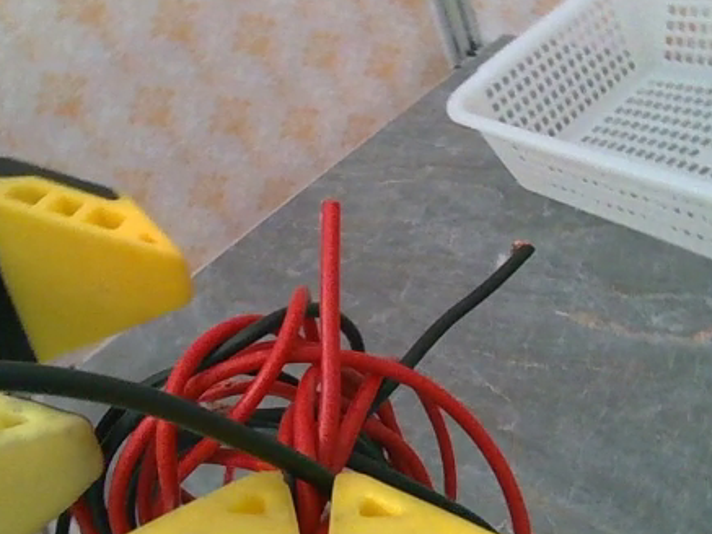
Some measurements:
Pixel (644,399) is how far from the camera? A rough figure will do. Maybe 41 centimetres.
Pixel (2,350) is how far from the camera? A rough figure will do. Maybe 19 centimetres.
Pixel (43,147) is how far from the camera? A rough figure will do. Maybe 64 centimetres.
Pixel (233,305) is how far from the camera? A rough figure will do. Maybe 64 centimetres.
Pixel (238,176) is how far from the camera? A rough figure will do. Maybe 78 centimetres.
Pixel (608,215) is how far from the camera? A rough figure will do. Maybe 51 centimetres.
